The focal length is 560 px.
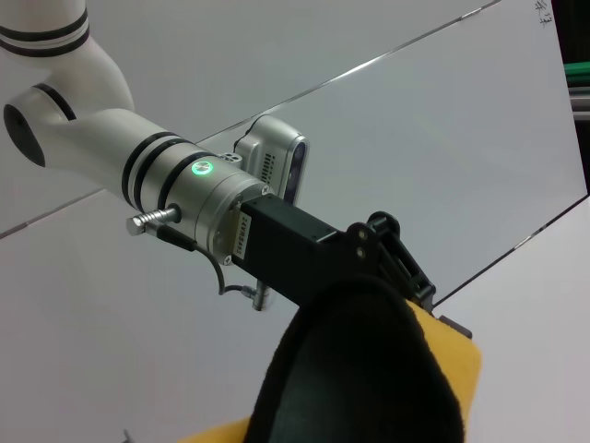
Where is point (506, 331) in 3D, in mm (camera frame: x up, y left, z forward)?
(-153, -290, 794)

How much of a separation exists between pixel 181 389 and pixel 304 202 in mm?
285

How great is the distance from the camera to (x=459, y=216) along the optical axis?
881mm

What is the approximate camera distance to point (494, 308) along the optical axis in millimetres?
838

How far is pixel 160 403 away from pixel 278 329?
0.573ft

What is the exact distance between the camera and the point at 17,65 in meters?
0.565

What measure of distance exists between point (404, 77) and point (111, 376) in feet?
1.804

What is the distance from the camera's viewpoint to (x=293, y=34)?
2.309 feet

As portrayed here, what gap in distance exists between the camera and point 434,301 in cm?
87.4

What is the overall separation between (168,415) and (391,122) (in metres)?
0.492

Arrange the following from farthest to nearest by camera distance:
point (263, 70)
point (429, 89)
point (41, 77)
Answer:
point (429, 89)
point (263, 70)
point (41, 77)

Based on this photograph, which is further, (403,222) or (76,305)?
(403,222)

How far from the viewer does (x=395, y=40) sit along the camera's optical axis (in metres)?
0.780

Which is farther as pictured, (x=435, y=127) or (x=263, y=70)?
(x=435, y=127)

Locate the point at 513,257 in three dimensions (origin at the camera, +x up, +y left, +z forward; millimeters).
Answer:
(-57, -347, 920)

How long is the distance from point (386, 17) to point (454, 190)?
281 millimetres

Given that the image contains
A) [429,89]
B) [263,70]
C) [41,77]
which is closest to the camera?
[41,77]

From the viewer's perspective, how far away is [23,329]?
605mm

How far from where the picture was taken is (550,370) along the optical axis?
2.368 ft

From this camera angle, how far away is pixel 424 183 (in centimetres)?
83.9

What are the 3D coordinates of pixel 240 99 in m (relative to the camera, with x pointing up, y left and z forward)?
(0.152, 0.075, 0.684)

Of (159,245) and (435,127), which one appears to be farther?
(435,127)

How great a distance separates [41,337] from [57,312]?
3.1 centimetres
